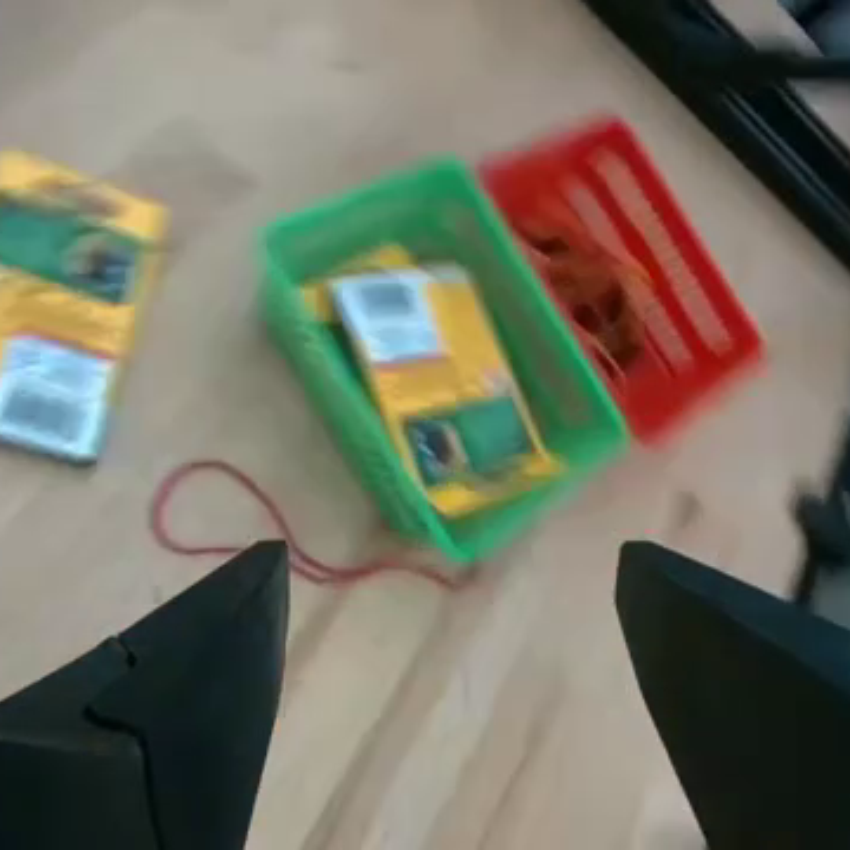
(1) How much space is there between your fingertips and the green basket at pixel (x=310, y=298)? I need it in cm. Roughly is fine. Number only.
Solution: 23
(2) Q: lateral offset of the red basket at pixel (x=662, y=260) from the end effector's fingertips. I need it in cm. Roughly is fine. Number only. Count right as positive.
Solution: +14
(3) up or down, end-effector frame, gripper line to the green label, how far
I need it in cm. Roughly is fine. Number only. Positive means down.
Solution: -2
(4) Lateral offset, tool tip to the green label? I need it in cm. Roughly is fine. Number only. Use signs: + is right.
Solution: -14
(5) How far off is the green label from whoever took this picture? I need it in cm. Roughly is fine. Number only.
Solution: 31
